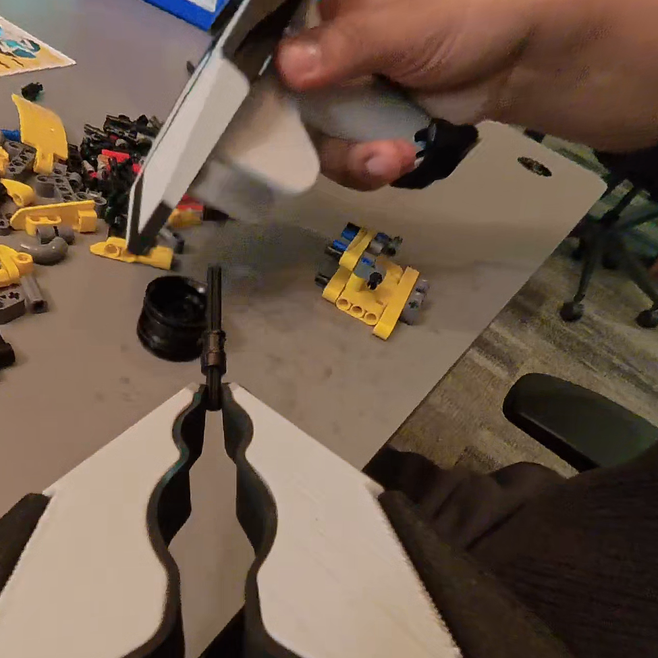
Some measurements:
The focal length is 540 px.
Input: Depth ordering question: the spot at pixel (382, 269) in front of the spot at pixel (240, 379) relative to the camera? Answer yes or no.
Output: No.
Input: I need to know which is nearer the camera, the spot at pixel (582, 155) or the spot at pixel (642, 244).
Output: The spot at pixel (642, 244).
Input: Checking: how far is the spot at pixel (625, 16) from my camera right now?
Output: 28.7 cm.
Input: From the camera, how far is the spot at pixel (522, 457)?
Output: 149.4 cm.
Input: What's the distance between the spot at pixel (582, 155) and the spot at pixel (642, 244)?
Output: 83.8 cm.
